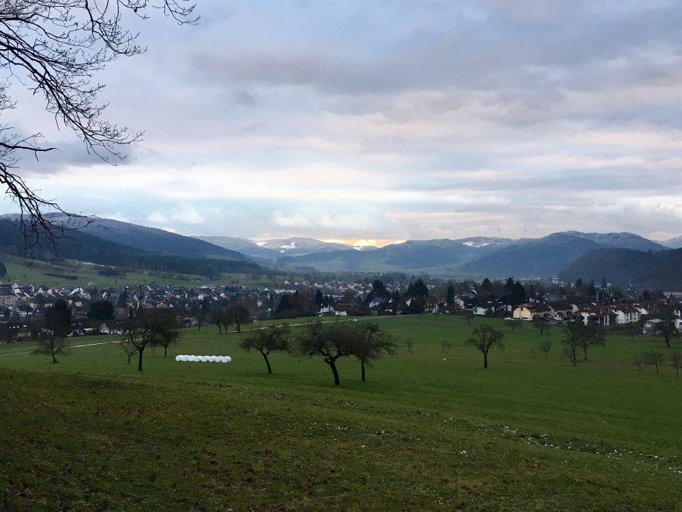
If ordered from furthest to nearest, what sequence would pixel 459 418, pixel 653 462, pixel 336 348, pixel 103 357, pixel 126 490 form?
pixel 103 357
pixel 336 348
pixel 459 418
pixel 653 462
pixel 126 490

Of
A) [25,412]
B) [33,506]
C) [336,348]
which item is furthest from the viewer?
[336,348]

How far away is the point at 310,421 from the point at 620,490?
11.4 metres

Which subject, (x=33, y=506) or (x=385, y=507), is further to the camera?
(x=385, y=507)

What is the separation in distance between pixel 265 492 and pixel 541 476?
9344mm

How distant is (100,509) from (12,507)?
166 cm

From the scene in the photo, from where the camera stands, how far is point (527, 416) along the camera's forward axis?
3451cm

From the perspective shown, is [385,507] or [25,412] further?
[25,412]

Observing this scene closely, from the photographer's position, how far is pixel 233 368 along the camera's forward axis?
5925cm

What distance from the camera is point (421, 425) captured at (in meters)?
25.5

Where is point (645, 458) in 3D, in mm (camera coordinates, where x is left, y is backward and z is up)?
(-13669, -24422, -9087)

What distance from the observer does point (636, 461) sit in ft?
77.1

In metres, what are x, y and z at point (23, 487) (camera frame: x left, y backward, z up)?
(6.67, -11.69, -4.86)

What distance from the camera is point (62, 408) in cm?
1899

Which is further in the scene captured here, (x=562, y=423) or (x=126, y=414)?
(x=562, y=423)

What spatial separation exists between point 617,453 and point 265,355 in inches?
1419

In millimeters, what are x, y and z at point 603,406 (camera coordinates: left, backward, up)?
(-20588, -42781, -11814)

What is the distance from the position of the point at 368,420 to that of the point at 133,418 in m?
10.2

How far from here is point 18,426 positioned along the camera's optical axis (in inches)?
615

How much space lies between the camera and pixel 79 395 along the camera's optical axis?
2204 cm

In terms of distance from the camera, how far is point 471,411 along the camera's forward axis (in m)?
34.4

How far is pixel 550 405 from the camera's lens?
41678mm

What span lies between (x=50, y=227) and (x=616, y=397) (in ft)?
164
